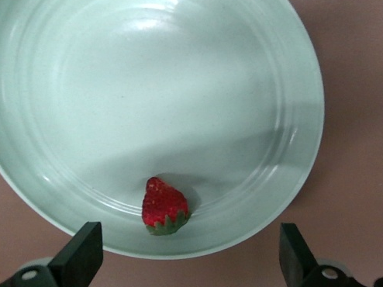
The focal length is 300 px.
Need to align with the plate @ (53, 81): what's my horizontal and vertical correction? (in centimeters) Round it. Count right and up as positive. [-8, +8]
